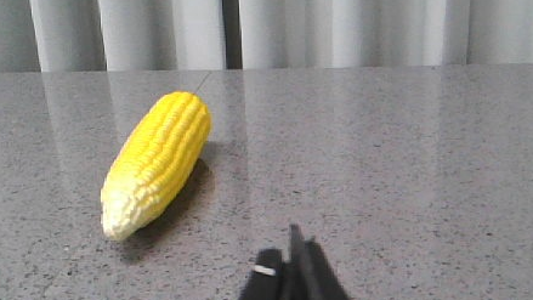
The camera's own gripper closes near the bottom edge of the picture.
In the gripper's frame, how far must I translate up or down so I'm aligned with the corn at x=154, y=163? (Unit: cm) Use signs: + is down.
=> 7.6
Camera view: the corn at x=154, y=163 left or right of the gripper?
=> left
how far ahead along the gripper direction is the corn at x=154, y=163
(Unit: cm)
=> 23.2
